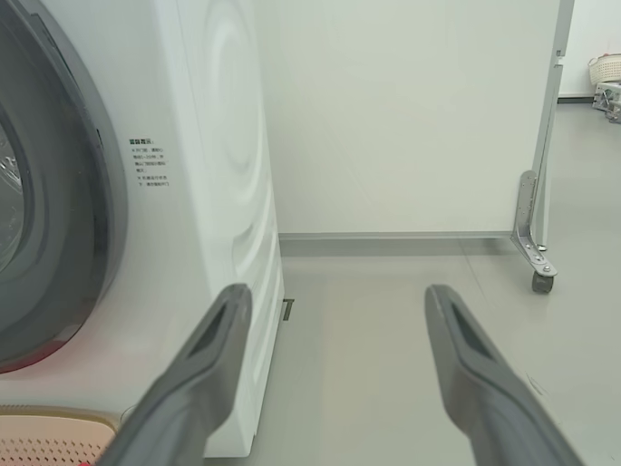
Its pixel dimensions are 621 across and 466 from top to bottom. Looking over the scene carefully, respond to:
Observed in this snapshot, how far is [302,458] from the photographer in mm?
621

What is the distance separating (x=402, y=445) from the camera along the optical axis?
2.041 feet

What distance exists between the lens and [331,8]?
95.1 centimetres

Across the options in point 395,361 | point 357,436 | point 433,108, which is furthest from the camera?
point 433,108

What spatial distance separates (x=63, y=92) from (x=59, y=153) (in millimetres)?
54

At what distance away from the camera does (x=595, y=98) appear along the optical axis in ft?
10.003

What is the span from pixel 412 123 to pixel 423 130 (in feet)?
0.099

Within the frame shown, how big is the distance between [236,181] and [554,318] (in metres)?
0.671

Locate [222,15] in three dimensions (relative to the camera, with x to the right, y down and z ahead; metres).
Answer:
(-0.107, -0.259, 0.572)

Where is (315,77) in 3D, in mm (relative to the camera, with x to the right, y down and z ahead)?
(9, -330, 1006)

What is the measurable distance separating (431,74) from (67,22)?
0.760 meters

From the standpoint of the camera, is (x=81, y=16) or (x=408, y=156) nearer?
(x=81, y=16)

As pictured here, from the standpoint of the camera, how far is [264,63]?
1003mm

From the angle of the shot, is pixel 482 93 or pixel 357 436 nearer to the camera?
pixel 357 436

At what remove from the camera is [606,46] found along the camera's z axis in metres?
3.055

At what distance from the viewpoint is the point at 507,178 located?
104.1cm

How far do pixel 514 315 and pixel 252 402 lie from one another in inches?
21.97

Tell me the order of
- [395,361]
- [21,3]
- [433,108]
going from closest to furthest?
[21,3] < [395,361] < [433,108]

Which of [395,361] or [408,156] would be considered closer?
[395,361]

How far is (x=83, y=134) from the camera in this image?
39.5cm

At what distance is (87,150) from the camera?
1.313 ft

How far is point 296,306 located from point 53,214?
0.650 metres

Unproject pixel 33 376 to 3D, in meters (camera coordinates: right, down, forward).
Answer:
(-0.349, 0.179, 0.537)
